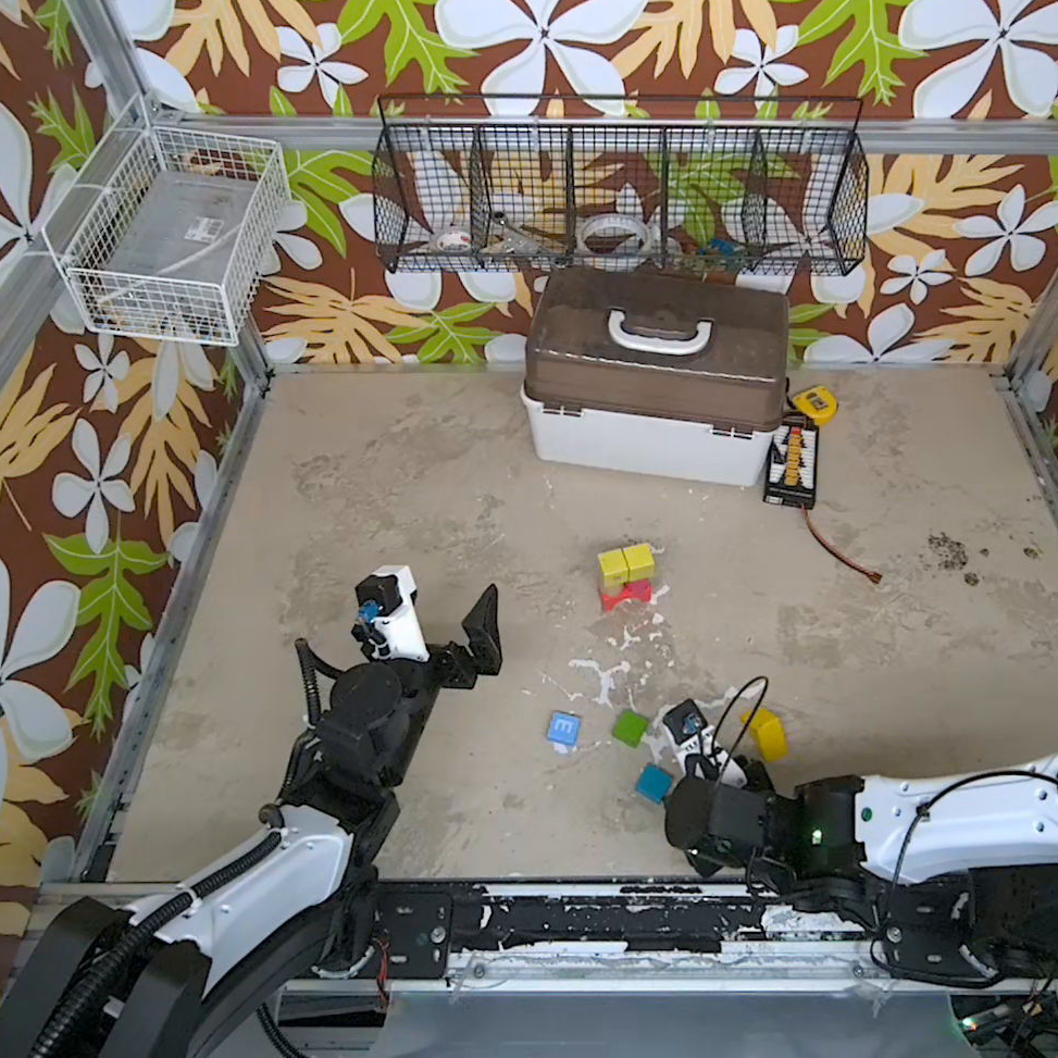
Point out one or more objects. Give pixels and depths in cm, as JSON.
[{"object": "yellow-green small cube", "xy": [639, 560], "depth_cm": 91.9}, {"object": "red wood block", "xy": [631, 589], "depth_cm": 95.5}, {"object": "blue letter cube", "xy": [563, 725], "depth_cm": 87.0}, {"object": "brown lid storage box", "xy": [672, 376], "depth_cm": 93.5}, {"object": "yellow connector plug", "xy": [817, 402], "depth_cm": 116.1}, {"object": "black wire basket", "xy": [481, 182], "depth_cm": 98.3}]
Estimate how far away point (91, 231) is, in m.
0.807
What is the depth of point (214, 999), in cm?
50.7
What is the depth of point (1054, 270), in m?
1.130
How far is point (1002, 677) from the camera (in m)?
0.944
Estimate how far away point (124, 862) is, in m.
0.797
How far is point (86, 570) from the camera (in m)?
0.855
